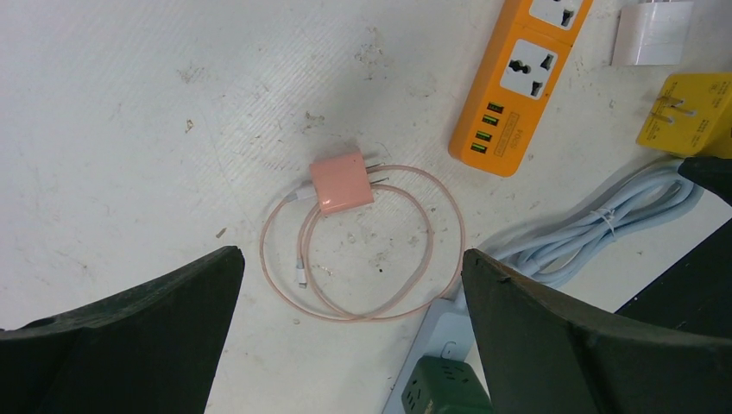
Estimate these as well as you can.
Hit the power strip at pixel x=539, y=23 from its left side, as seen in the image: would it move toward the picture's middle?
no
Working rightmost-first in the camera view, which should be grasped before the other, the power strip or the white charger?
the white charger
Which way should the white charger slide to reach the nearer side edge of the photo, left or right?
right
